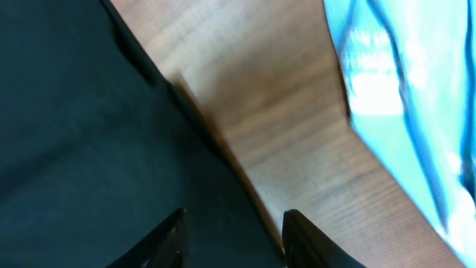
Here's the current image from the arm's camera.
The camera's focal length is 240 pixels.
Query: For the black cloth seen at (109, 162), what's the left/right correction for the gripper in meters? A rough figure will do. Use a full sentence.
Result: The left-right offset of the black cloth seen at (109, 162) with respect to the end effector is 0.08 m left.
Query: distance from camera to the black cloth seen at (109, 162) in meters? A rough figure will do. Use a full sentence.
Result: The image puts the black cloth seen at (109, 162) at a depth of 0.15 m.
